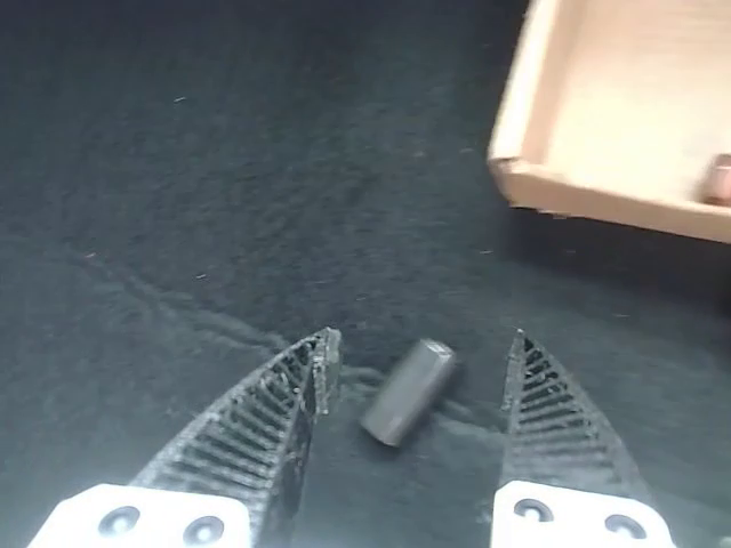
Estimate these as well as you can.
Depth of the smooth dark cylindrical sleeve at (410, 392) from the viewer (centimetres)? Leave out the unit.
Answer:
17.8
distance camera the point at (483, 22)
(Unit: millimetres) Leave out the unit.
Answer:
197
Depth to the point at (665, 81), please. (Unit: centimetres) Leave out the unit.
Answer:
16.5
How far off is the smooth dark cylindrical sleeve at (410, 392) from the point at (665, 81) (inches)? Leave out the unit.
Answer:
5.1
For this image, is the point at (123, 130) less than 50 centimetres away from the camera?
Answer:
Yes
